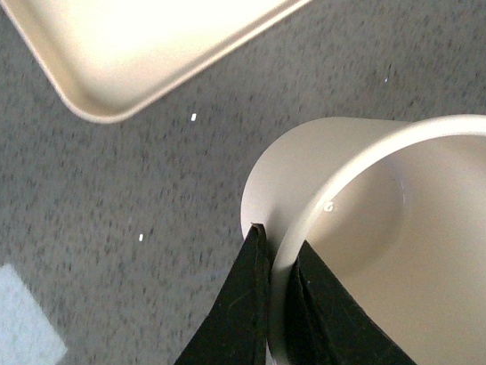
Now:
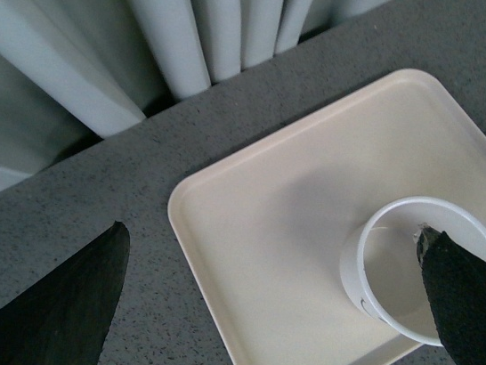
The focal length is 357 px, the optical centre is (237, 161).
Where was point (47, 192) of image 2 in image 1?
out of view
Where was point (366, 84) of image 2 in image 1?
out of view
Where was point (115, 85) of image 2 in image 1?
out of view
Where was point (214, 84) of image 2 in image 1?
out of view
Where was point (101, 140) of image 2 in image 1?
out of view
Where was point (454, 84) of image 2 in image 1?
out of view
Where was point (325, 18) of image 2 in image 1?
out of view
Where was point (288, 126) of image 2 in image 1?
out of view
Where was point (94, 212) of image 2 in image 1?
out of view
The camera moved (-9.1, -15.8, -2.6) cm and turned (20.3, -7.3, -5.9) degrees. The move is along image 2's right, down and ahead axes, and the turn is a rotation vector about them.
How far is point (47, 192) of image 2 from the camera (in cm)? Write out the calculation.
Same point in image 1: out of view, so can't triangulate
Estimated depth ≈ 36.8 cm
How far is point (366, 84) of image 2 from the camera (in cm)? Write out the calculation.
Same point in image 1: out of view, so can't triangulate
Estimated depth ≈ 38.8 cm
